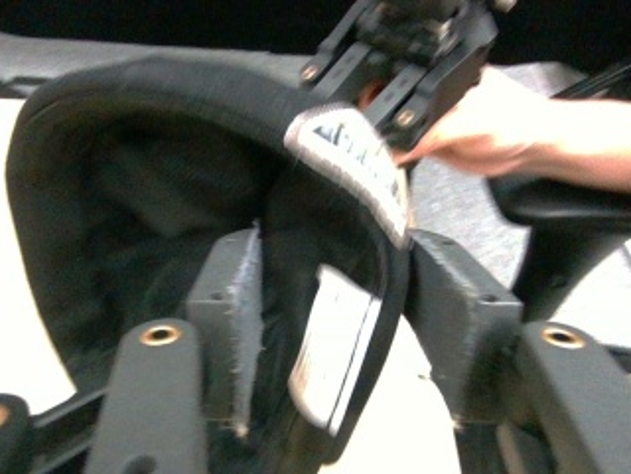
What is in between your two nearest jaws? The rim of a black fabric item
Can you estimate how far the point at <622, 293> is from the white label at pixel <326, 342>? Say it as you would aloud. One hundred thirty centimetres
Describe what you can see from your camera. A black fabric item with an open, curved rim is between my gripper's jaws, with a pale patch on its rim and a white tag inside. Another dark gripper-like mechanism is at the top, with a person's hand and forearm beside it. Below is a white surface, with grey material further back.
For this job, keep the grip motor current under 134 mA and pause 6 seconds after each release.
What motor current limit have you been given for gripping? The grip motor current must stay under 134 mA.
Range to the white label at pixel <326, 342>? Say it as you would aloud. Eleven centimetres
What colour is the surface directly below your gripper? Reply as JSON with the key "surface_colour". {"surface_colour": "white"}
